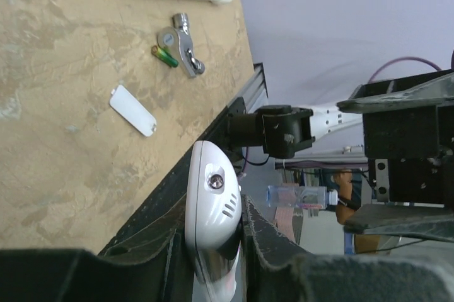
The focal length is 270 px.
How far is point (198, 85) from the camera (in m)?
0.42
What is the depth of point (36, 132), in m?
0.20
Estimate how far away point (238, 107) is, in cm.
55.7
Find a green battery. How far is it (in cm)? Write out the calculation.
Pixel: (160, 53)
Edge pixels: (152, 47), (177, 66)
Size in the image = √((177 − 152)² + (66 − 47)²) = 31 px
Actual size ≈ 4.0 cm
Depth = focal length × actual size / size in the image = 270 × 4.0 / 31 = 34.8 cm
